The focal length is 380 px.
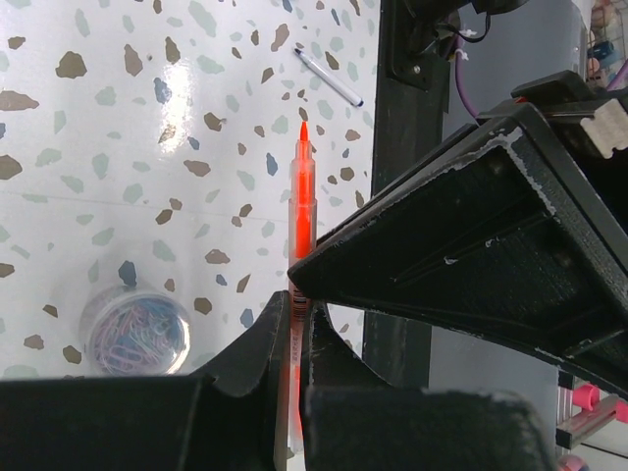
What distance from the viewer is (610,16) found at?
68.43 inches

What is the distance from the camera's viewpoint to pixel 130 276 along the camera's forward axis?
26.8 centimetres

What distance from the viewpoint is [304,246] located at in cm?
13.2

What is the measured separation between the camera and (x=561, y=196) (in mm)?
85

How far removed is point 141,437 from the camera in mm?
30

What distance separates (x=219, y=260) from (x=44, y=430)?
11.16 inches

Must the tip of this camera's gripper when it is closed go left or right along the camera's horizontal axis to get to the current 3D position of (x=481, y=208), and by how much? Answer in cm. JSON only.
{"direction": "right", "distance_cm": 5.0}

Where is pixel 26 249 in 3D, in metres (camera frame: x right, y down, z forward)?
(-0.180, 0.007, 0.232)

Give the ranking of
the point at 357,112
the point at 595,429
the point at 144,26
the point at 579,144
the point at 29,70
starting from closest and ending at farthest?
the point at 579,144, the point at 29,70, the point at 144,26, the point at 357,112, the point at 595,429

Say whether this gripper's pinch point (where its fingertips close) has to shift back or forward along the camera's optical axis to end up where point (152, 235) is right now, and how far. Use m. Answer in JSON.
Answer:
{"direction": "forward", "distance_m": 0.128}

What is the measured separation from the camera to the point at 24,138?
0.230 metres

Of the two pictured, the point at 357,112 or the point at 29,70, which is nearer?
the point at 29,70

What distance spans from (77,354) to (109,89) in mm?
178

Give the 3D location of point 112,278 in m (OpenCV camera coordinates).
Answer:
(-0.143, 0.027, 0.260)

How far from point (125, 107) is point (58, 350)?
167 millimetres

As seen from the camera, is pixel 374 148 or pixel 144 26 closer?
pixel 144 26

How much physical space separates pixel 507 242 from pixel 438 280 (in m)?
0.021

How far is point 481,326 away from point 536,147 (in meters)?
0.052

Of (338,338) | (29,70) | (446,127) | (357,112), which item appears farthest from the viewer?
(446,127)

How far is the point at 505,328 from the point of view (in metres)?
0.108

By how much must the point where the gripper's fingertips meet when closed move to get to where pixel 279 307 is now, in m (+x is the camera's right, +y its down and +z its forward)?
(-0.005, -0.002, -0.025)

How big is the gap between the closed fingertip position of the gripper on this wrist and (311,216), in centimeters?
3.7

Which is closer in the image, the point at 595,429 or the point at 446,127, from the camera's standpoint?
the point at 446,127

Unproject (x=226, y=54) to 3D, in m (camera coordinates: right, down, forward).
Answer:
(-0.076, -0.150, 0.309)

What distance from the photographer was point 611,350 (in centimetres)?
10.2

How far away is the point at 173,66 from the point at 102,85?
53 millimetres

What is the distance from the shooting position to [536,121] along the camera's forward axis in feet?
0.271
